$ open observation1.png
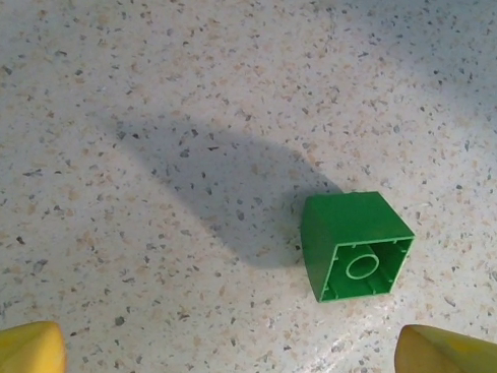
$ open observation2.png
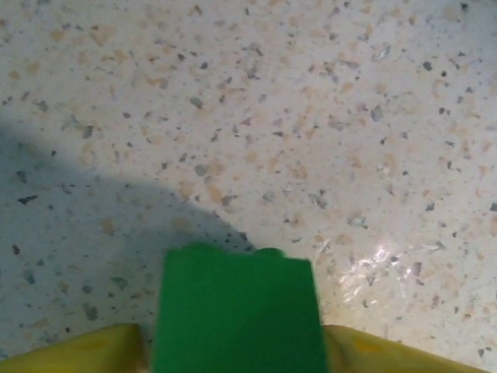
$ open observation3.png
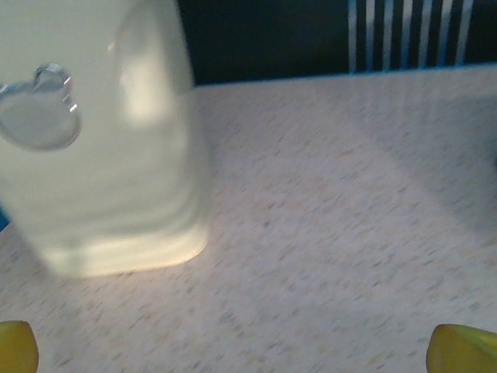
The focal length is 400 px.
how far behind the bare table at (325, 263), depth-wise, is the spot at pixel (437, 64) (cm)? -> 22
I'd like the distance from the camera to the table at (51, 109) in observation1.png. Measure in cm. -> 15
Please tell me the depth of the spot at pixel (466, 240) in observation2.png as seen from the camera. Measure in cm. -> 10
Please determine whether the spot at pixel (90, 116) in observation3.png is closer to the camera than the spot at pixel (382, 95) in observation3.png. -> Yes
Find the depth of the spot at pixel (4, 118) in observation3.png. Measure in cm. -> 18
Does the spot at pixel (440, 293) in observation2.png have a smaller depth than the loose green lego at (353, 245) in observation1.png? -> Yes
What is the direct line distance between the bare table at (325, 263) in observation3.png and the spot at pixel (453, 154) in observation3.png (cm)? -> 14
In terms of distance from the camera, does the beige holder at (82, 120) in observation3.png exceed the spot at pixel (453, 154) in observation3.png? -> No
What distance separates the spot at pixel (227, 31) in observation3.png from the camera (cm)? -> 49
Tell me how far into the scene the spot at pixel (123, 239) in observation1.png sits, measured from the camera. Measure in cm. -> 15
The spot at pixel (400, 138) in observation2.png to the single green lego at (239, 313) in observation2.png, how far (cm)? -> 6
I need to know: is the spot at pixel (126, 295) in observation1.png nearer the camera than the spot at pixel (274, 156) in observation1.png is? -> Yes
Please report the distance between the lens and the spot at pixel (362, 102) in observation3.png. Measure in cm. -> 39
